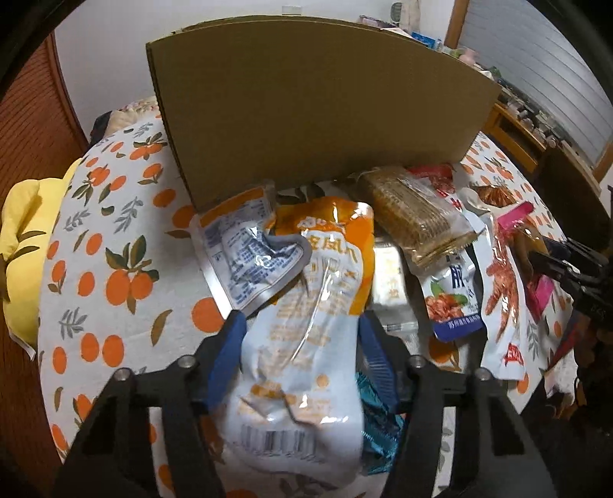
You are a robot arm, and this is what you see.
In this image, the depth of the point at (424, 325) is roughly 0.13 m.
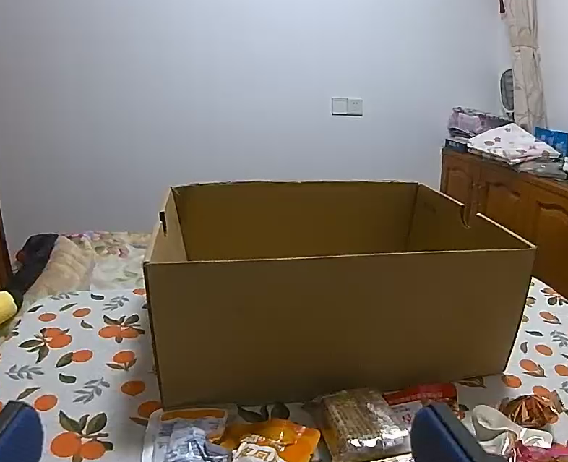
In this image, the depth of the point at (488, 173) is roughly 2.02 m.
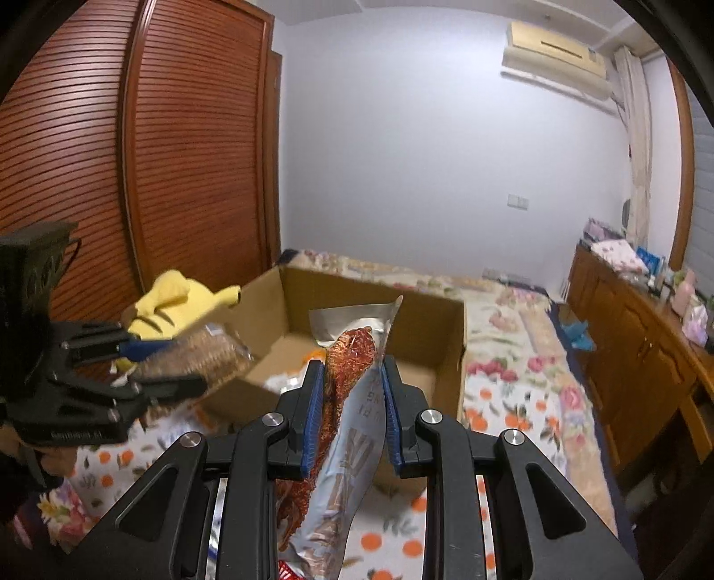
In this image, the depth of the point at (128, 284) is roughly 0.71 m.
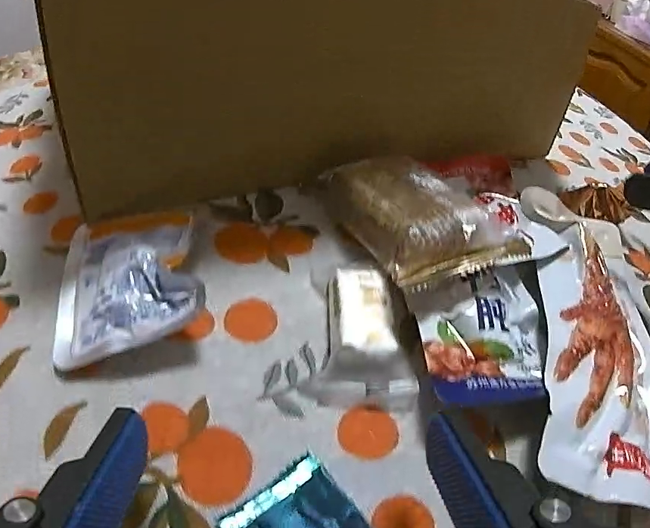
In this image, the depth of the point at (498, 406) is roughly 0.16 m.
